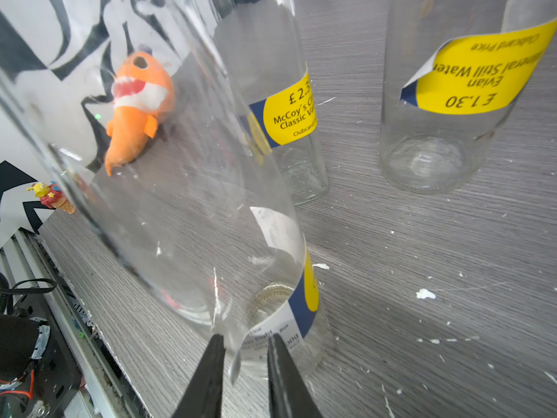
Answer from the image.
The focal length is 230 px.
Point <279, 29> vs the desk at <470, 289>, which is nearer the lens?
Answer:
point <279, 29>
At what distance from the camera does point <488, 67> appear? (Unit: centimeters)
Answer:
12.1 cm
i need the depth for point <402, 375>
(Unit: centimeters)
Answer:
15.9 cm
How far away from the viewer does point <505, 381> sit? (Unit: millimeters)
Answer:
148 mm
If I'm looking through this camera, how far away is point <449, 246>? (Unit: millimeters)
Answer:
189 mm
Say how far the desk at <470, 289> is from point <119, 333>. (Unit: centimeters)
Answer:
31.7 cm
